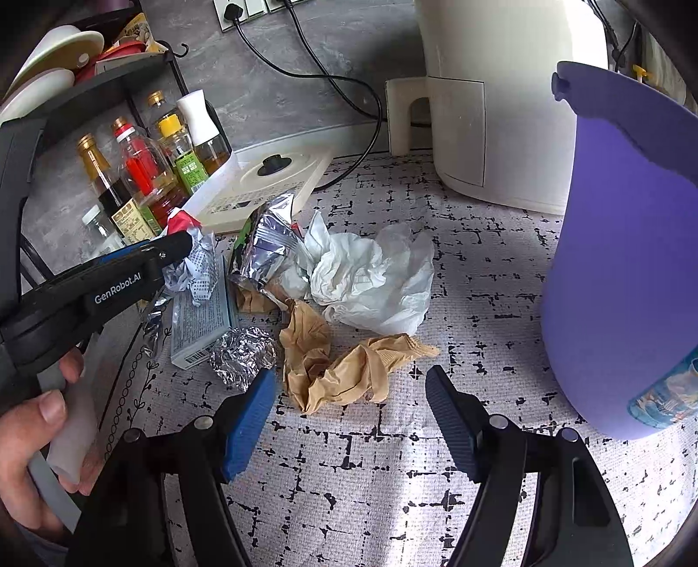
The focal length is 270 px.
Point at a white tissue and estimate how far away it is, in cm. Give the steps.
Position in the image: (371, 279)
Endpoints: (313, 269), (431, 284)
Size in pixels = √((431 - 313)² + (284 - 269)²) = 119 px
Physical size ≈ 8.4 cm
Depth = focal length × physical size / size in pixels = 270 × 8.4 / 119 = 19.1 cm
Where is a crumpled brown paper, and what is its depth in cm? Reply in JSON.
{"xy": [340, 367], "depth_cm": 13.7}
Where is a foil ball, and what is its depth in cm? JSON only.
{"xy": [244, 356], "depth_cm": 15.5}
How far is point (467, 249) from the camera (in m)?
0.217
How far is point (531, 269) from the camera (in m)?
0.189
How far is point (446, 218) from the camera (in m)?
0.250
